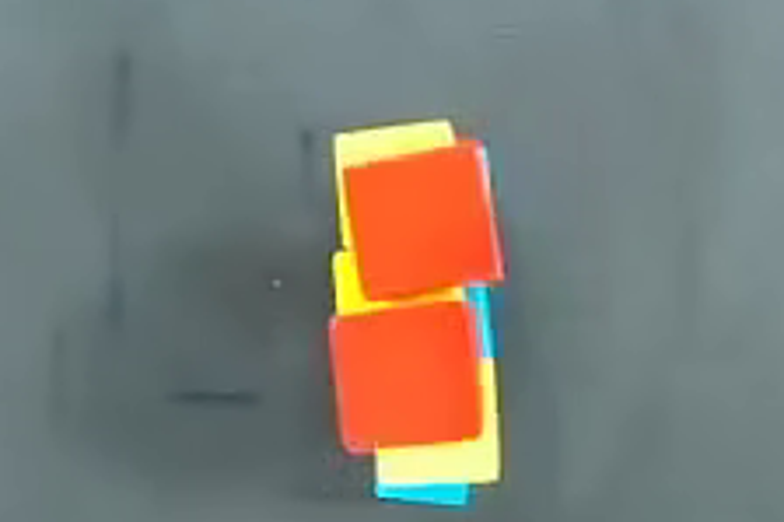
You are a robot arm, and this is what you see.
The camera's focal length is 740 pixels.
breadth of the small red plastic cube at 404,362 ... 3 cm
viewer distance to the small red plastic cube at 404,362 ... 16 cm
